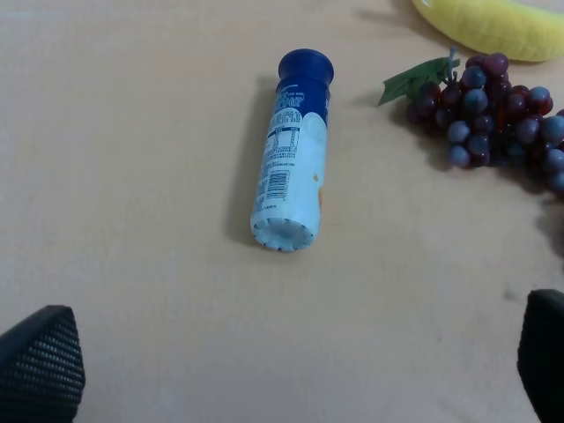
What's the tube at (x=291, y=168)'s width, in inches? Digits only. 1.9
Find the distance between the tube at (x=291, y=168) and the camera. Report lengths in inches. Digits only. 15.2
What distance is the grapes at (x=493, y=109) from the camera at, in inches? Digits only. 17.0
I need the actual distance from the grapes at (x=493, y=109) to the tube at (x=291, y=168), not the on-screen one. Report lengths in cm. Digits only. 17.5
